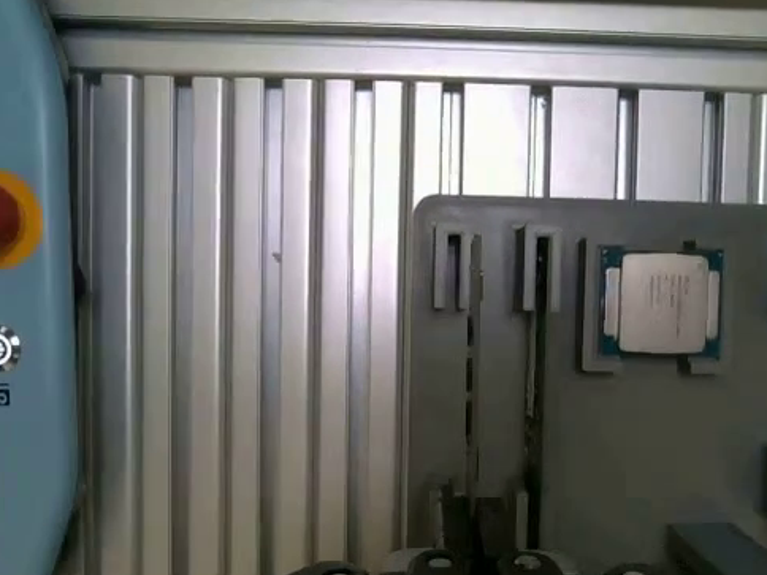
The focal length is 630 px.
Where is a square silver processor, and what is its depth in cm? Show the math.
Location: (661, 297)
Edges: (604, 304), (718, 304)
Size in pixels = 718 - 604 = 114 px
True size ≈ 4.9 cm
Distance = focal length × true size / size in pixels = 630 × 4.9 / 114 = 27.1 cm
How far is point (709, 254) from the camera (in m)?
0.266
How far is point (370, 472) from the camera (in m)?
0.285
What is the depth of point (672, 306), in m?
0.264
